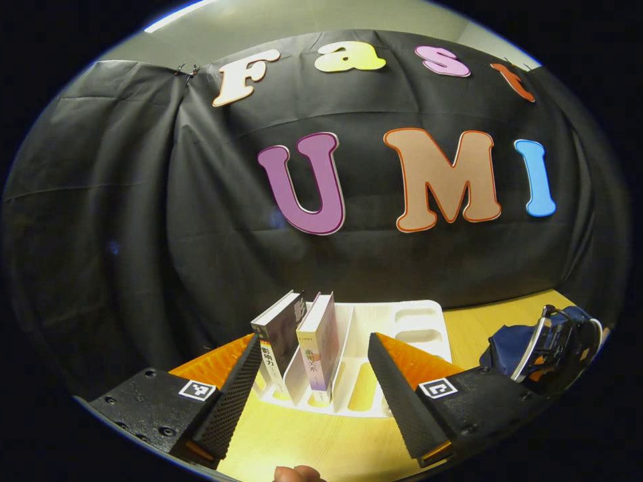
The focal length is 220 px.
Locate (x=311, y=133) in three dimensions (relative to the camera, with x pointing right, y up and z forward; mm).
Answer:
(-24, 340, 528)

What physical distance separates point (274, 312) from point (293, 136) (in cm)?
51.8

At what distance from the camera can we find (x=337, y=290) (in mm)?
663

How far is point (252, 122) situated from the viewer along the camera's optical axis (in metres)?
0.559

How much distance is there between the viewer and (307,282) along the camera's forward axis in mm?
672

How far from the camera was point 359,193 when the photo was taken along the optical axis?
1.781 ft

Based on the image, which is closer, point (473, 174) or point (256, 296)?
point (473, 174)

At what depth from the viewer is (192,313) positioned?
0.634 meters

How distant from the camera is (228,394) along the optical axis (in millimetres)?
66

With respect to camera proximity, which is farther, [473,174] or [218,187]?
[218,187]

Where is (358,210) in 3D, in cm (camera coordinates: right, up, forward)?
(9.7, 9.2, 55.7)

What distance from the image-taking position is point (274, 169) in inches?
22.74

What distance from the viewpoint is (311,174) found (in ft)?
1.830

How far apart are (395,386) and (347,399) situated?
39.8 cm

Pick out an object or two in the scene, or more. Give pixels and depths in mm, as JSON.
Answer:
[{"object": "white bookshelf", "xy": [408, 322], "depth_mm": 378}]

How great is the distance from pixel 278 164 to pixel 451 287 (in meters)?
0.660

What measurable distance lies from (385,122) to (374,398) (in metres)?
0.762
